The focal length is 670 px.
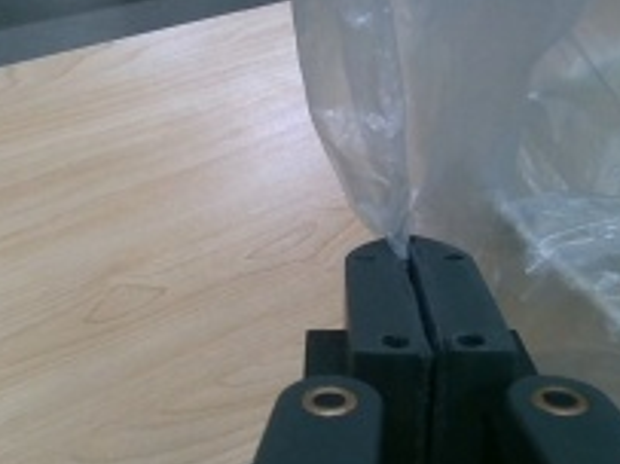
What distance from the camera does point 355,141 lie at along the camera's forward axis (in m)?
0.132

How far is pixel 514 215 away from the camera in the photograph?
0.455 feet

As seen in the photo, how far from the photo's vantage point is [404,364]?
80mm

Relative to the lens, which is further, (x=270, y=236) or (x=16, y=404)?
(x=270, y=236)

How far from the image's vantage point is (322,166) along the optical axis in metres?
0.328

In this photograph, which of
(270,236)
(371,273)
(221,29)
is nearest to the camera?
(371,273)

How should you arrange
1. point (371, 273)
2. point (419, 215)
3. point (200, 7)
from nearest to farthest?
point (371, 273)
point (419, 215)
point (200, 7)

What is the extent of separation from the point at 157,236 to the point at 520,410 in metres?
0.235

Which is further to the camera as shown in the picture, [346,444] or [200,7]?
[200,7]

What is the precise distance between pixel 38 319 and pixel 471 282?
0.660 ft

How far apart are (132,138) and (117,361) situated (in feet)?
0.431

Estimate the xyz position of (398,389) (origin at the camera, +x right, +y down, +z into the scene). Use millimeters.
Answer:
(11, 19, 80)

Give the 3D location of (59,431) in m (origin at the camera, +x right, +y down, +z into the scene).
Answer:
(-0.083, 0.066, 0.220)

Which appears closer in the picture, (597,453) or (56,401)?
(597,453)

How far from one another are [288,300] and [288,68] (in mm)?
173

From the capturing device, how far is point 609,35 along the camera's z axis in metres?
0.171

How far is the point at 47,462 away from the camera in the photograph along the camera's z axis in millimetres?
212

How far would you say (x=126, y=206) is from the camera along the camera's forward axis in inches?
11.75

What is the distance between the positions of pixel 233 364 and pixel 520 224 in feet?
0.452

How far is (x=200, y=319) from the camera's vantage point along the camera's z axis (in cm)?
25.8

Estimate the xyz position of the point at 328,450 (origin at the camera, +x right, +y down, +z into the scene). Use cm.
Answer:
(0.2, 2.1, 6.3)

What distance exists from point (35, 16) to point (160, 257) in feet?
4.829

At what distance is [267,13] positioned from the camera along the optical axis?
43.3 centimetres
